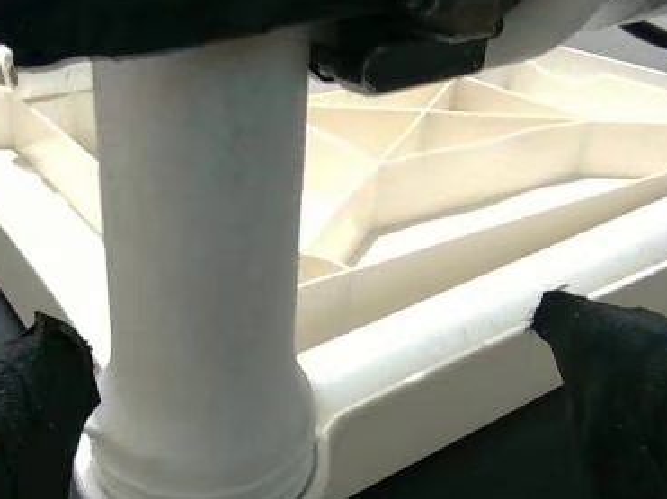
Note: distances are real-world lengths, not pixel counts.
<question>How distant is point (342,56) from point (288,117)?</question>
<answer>0.012 metres</answer>
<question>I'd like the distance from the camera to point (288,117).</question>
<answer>0.115 metres</answer>
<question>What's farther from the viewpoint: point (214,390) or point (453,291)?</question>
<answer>Point (453,291)</answer>
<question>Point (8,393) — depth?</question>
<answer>0.074 metres</answer>
